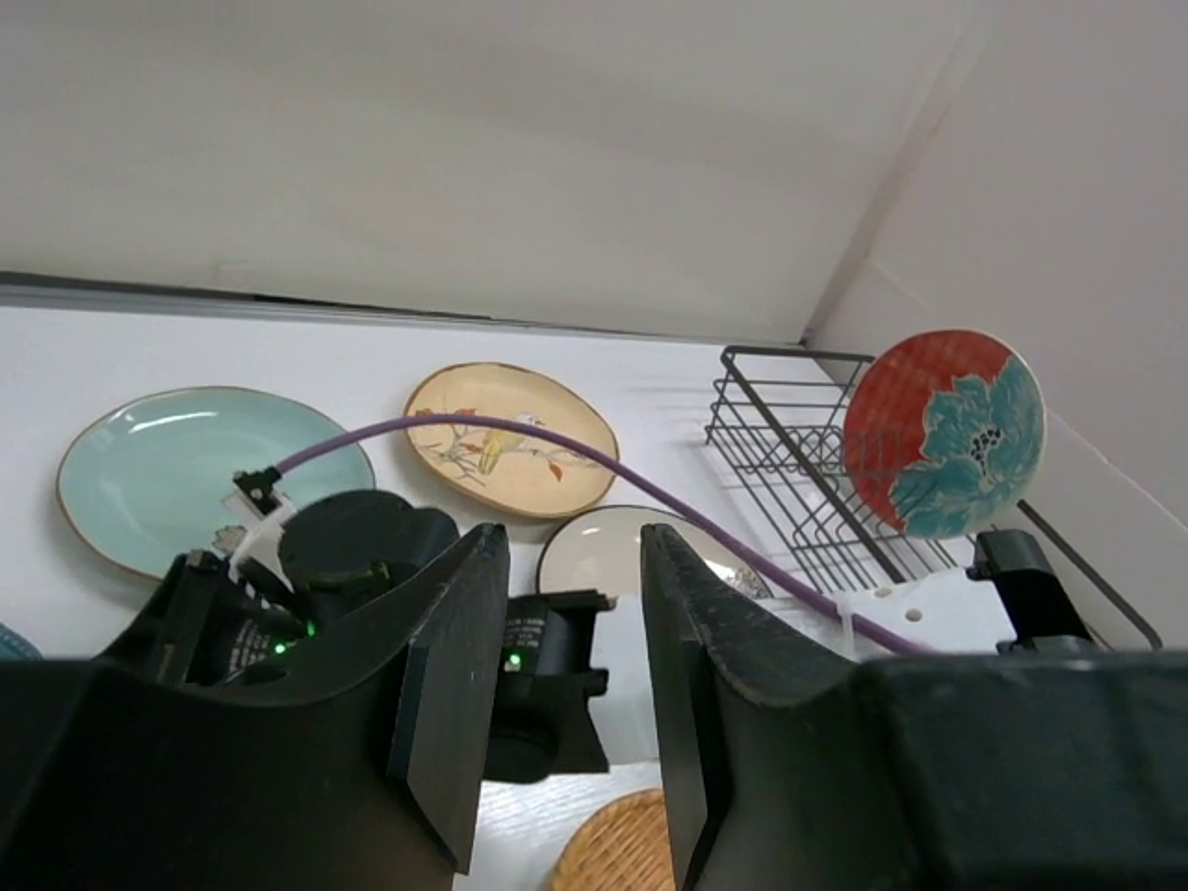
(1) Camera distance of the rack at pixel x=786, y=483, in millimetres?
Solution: 790 millimetres.
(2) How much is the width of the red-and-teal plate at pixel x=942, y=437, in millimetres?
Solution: 207 millimetres.
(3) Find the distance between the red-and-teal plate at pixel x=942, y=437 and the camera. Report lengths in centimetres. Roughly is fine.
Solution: 73 centimetres.
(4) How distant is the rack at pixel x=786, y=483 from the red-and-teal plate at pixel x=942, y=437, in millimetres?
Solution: 163 millimetres.
